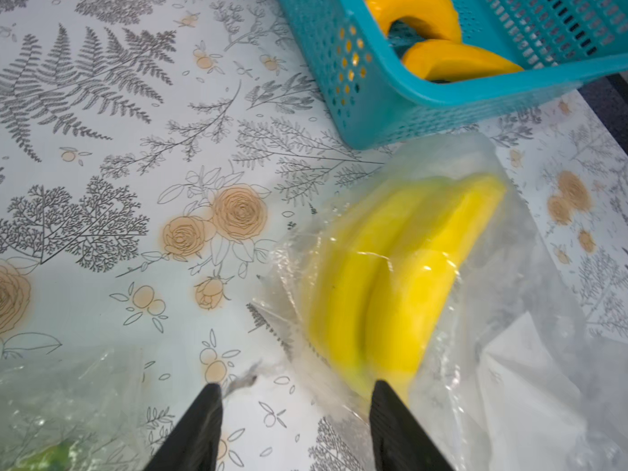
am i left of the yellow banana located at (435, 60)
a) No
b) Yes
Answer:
b)
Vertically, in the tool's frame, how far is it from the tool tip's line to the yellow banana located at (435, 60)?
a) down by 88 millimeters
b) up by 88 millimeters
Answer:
b)
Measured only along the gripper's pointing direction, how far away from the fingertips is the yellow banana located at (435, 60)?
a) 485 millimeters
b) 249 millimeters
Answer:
b)
